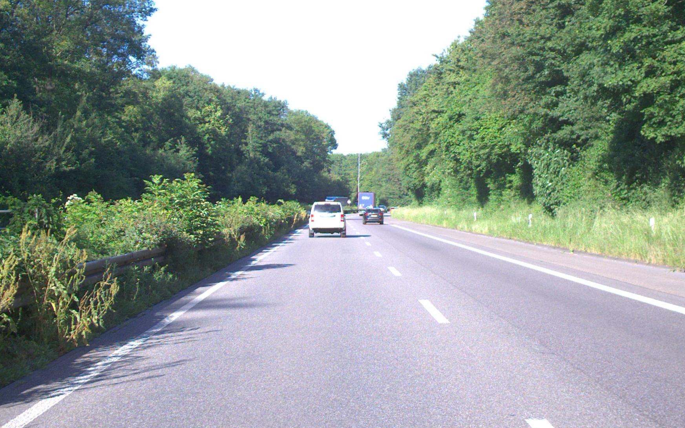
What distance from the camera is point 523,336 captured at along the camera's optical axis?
640 inches

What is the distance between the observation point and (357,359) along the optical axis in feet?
45.5

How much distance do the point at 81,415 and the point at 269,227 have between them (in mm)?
39981

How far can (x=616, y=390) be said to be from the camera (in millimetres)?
11753

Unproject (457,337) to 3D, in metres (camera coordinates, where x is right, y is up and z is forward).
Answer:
(1.39, -1.48, 16.23)

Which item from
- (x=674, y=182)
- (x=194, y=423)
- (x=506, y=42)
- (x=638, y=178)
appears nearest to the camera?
(x=194, y=423)

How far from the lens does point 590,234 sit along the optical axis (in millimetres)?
45817

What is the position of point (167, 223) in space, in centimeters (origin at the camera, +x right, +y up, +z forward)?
(-321, -18, 2470)

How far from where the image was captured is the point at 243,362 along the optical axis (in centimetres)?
1347

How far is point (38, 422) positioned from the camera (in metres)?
9.64

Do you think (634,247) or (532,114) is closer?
(634,247)

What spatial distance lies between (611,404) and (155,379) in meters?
4.08

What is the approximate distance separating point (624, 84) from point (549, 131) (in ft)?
77.9

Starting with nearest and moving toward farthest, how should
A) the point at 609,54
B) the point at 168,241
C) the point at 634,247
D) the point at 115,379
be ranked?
the point at 115,379 < the point at 168,241 < the point at 634,247 < the point at 609,54

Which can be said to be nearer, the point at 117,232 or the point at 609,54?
the point at 117,232

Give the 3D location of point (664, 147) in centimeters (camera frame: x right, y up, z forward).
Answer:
(1217, 251, 5078)

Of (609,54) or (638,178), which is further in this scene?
(638,178)

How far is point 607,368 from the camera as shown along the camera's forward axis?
13.1 metres

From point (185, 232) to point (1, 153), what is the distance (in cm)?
5157

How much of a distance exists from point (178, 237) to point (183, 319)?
20.9ft

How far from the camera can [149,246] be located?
75.3 ft

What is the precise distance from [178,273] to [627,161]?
31282mm

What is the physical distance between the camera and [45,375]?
1217 centimetres
